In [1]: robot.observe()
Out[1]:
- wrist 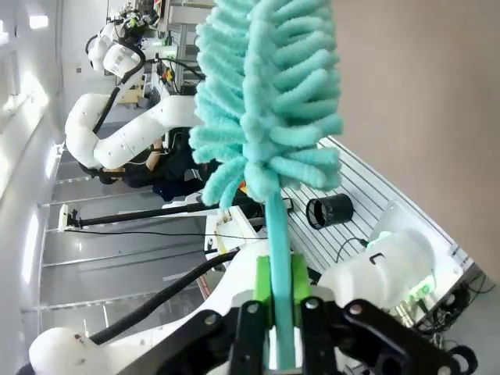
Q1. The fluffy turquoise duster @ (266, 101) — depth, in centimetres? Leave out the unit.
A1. 11.2

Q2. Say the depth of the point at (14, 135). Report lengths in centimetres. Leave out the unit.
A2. 245.5

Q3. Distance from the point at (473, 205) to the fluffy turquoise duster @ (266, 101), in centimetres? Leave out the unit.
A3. 35.9

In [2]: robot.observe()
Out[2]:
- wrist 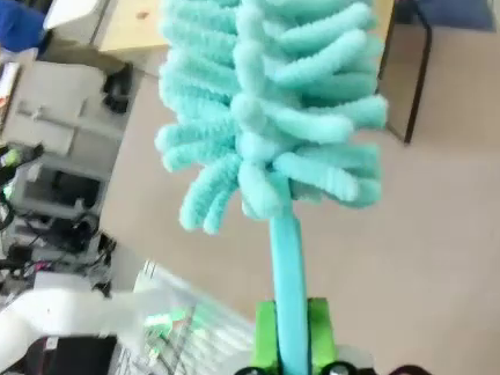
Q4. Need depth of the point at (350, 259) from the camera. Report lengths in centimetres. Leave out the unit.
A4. 65.3

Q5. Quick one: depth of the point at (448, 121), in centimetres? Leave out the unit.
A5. 59.4

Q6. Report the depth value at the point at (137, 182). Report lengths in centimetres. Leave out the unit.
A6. 105.1

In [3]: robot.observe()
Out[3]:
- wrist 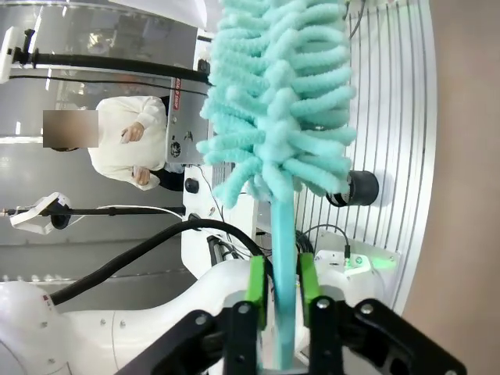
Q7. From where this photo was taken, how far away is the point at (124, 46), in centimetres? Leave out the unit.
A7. 207.1

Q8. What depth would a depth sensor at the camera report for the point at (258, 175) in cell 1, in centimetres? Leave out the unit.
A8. 11.7

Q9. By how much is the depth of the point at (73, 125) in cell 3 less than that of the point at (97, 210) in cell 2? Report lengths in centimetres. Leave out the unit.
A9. 127.2

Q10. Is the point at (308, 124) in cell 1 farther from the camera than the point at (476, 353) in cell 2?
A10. No.

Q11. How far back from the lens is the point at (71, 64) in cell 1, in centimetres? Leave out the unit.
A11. 457.9

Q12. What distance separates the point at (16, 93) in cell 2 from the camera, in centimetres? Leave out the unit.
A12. 193.4

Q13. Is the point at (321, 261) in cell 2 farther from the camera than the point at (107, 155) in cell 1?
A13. No.

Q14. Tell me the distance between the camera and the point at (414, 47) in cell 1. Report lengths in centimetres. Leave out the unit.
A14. 33.5

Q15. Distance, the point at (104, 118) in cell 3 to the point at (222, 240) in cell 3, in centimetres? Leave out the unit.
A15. 84.2

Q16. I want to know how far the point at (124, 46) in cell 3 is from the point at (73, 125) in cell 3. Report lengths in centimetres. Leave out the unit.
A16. 131.8

